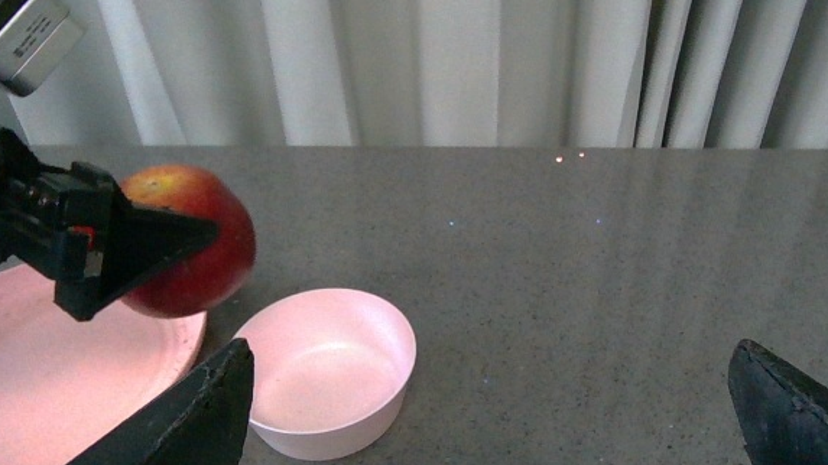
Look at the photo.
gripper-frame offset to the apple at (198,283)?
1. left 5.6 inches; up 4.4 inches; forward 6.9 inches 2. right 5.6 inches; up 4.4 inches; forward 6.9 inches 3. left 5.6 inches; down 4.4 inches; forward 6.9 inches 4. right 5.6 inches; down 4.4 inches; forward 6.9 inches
3
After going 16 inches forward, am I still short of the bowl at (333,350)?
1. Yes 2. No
2
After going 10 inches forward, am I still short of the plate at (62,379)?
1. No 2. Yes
1
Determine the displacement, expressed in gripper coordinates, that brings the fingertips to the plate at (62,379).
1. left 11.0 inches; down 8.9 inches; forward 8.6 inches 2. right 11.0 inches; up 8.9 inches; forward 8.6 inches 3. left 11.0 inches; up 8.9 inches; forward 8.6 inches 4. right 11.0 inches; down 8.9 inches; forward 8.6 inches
1
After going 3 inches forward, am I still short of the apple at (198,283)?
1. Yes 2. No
1
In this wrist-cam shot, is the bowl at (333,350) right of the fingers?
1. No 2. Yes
1
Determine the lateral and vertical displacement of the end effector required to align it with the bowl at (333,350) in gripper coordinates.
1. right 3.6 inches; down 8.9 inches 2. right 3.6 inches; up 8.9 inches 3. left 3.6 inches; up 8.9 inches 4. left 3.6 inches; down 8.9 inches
4
